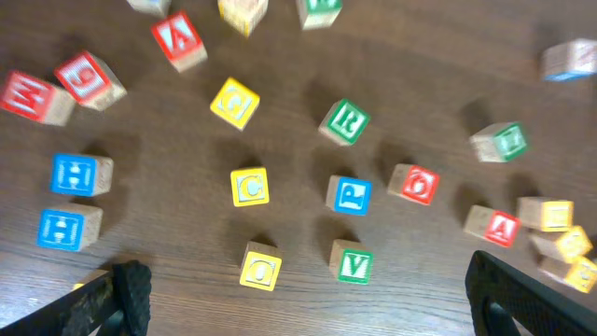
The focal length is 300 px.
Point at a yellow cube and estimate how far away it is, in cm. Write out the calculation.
Location: (235, 104)
Opposite edges: (218, 92), (252, 114)
Apparent size = √((252 − 218)² + (114 − 92)²) = 40 px
Physical size ≈ 3.3 cm
Depth = focal length × physical size / apparent size = 300 × 3.3 / 40 = 24.8 cm
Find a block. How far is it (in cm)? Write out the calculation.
Location: (34, 99)
Opposite edges: (30, 119), (45, 81)
Apparent size = √((45 − 30)² + (119 − 81)²) = 41 px
Physical size ≈ 3.1 cm
Depth = focal length × physical size / apparent size = 300 × 3.1 / 41 = 22.7 cm
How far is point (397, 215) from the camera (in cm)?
31.0
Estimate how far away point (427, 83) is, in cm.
30.9
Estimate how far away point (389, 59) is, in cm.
30.2
